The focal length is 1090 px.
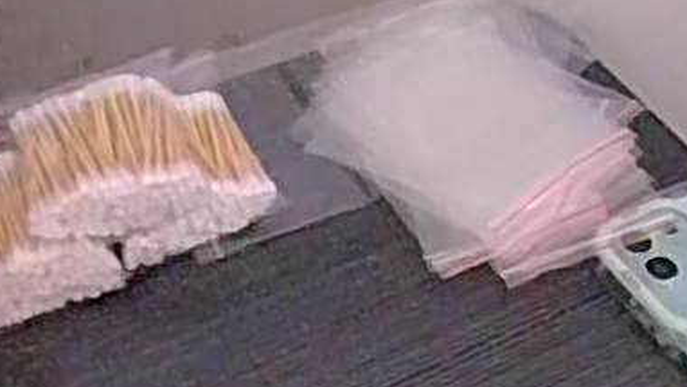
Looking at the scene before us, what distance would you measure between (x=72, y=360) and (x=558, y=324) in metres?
0.195

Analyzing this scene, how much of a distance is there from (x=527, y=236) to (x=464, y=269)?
0.030 metres

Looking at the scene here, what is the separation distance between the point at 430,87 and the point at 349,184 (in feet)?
0.211

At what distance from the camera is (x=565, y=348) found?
1.425 feet

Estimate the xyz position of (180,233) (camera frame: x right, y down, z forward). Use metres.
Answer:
(-0.068, 0.017, 0.470)

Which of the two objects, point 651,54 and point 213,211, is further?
point 651,54

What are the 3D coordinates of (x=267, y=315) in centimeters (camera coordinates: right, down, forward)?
(-3.1, 5.1, 45.5)

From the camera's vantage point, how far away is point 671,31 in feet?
1.807

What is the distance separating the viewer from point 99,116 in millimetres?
468

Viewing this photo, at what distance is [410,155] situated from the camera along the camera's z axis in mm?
493

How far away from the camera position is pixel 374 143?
50.2 cm

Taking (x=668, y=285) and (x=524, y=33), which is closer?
(x=668, y=285)

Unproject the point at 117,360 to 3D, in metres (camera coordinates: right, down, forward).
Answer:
(-0.089, 0.067, 0.447)

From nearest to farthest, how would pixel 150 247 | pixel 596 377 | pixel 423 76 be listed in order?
pixel 596 377 < pixel 150 247 < pixel 423 76

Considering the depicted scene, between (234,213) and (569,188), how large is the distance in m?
0.142

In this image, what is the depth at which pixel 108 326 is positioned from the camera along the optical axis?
45.7cm

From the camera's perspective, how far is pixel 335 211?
483 millimetres

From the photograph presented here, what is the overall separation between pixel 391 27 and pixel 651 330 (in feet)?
0.692

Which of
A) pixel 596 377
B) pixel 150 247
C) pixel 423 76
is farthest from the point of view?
pixel 423 76

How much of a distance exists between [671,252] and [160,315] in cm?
21.3

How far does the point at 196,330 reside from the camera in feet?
1.487

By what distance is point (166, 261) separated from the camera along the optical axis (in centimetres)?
47.5

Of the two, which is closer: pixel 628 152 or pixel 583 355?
pixel 583 355
